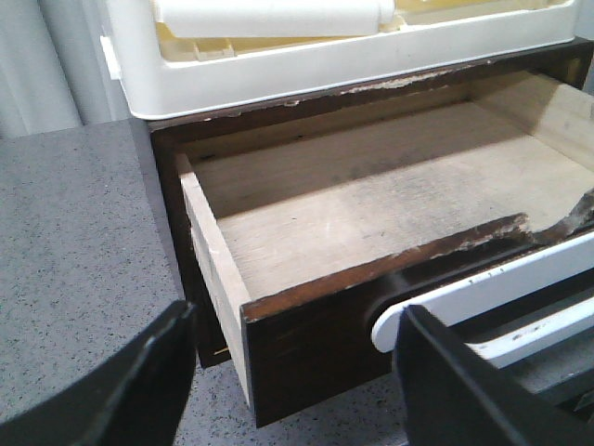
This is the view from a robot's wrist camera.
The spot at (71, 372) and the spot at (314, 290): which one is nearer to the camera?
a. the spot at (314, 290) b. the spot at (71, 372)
a
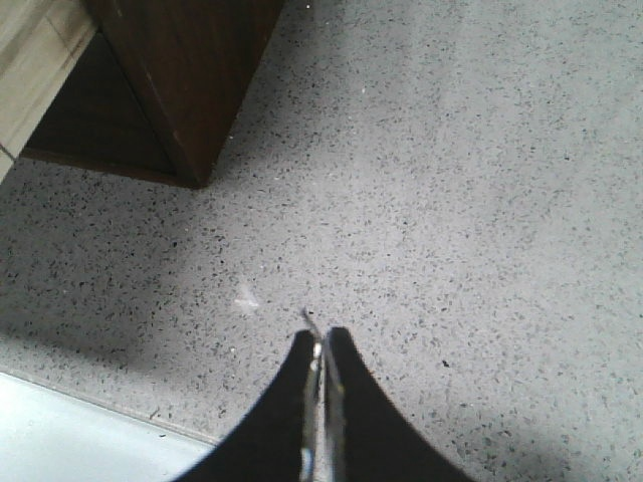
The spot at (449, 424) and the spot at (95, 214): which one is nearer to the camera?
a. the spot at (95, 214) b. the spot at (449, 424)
b
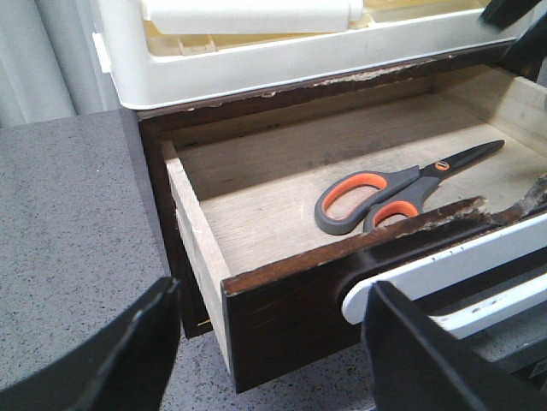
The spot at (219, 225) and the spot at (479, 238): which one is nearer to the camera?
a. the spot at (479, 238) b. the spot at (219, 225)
a
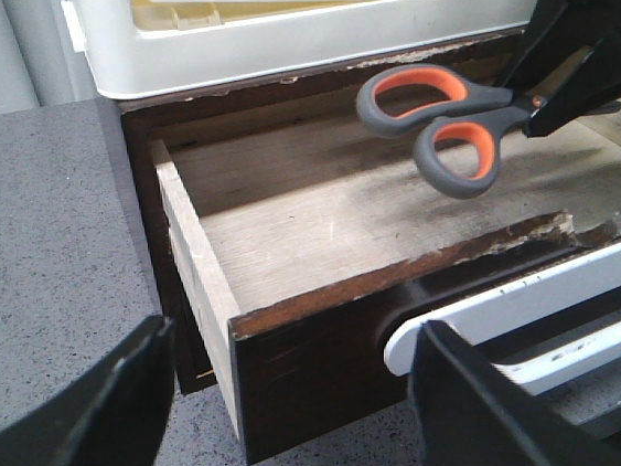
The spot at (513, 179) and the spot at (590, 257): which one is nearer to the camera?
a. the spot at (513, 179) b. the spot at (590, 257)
b
